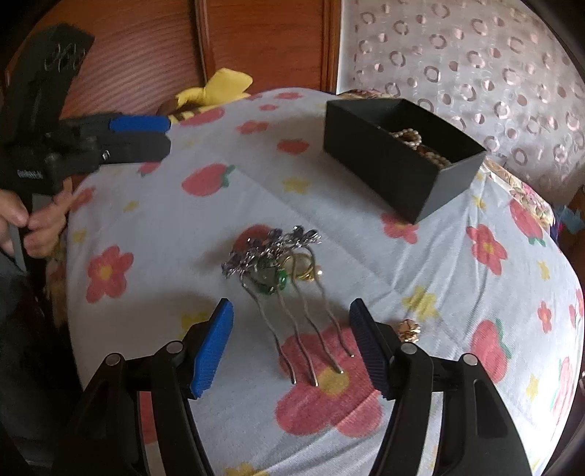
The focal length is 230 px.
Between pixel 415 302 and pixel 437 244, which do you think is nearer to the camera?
pixel 415 302

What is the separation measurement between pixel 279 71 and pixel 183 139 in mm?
870

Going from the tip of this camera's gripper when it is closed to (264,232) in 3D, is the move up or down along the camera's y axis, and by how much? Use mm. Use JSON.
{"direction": "up", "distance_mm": 47}

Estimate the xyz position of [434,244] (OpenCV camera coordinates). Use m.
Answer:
(0.112, -0.002, 0.152)

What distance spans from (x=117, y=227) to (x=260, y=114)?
9.80 inches

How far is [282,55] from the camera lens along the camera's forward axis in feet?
2.461

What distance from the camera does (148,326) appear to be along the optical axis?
11.6cm

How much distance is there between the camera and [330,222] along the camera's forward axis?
16.4cm

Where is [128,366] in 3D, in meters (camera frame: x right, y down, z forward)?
(-0.065, 0.048, 0.063)

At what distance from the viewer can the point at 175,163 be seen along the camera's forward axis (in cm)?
22.1

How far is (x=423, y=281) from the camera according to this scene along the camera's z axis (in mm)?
134

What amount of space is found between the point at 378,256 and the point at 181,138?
0.285 meters

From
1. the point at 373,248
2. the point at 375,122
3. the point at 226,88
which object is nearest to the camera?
the point at 373,248

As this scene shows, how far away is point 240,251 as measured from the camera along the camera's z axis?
0.481 ft

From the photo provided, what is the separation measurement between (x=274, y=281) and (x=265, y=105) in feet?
1.049

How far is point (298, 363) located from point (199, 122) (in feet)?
1.126

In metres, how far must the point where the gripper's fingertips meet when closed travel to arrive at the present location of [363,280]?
0.048

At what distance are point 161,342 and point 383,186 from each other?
0.198 meters

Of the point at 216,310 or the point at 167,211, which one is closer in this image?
the point at 216,310

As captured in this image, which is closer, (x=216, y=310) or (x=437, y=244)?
(x=216, y=310)

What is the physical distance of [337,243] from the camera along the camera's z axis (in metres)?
0.153

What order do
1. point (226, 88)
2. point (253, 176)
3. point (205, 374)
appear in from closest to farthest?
point (205, 374), point (253, 176), point (226, 88)

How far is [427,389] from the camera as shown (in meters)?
0.050

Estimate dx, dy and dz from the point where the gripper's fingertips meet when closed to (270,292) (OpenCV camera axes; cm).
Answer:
(-1.3, -1.0, 0.2)

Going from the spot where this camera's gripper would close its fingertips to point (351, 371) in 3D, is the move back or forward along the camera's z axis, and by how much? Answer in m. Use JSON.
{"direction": "back", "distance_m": 0.025}

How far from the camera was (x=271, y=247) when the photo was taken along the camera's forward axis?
134mm

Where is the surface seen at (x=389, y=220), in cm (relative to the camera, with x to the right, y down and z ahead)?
(7.7, -2.1, 16.6)
